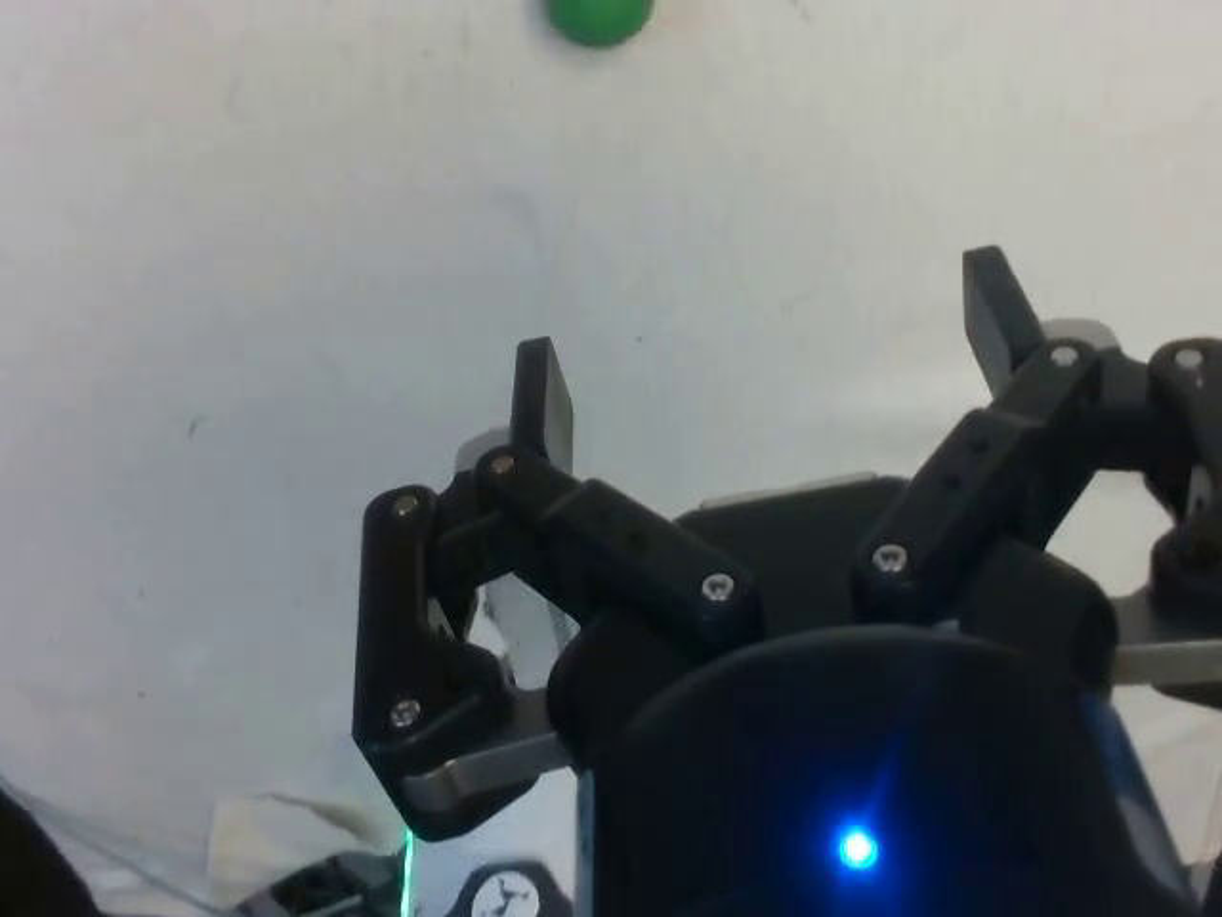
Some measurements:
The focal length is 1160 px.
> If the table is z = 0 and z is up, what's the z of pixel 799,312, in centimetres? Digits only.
0.0
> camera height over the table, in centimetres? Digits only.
47.4
